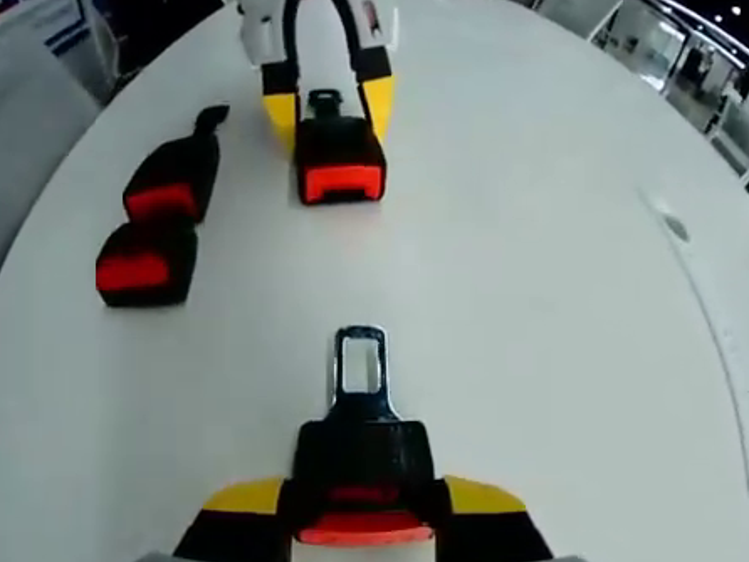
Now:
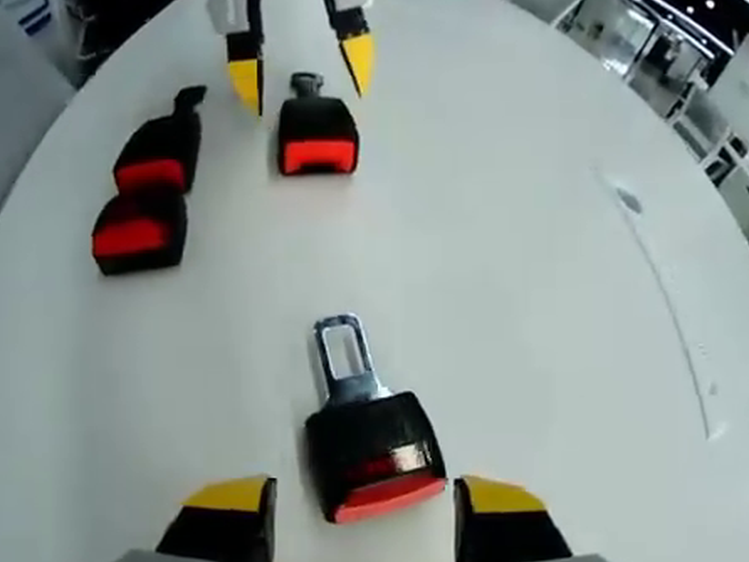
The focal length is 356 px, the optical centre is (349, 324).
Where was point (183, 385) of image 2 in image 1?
[184, 426]
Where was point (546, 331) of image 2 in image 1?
[587, 376]
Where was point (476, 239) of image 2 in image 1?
[512, 272]
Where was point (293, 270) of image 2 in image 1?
[308, 307]
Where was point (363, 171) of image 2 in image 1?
[390, 198]
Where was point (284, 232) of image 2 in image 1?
[301, 264]
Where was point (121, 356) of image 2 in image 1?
[124, 390]
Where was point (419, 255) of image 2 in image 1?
[448, 292]
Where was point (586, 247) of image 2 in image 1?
[631, 279]
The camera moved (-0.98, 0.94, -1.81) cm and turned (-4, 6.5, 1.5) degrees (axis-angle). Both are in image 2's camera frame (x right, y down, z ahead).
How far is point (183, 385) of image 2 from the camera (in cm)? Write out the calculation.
In image 1: (184, 426)
Lens distortion: too large to triangulate
Estimated depth ~ 15.4 cm
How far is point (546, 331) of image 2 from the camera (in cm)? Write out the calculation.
In image 1: (587, 376)
Lens distortion: too large to triangulate
Estimated depth ~ 19.4 cm
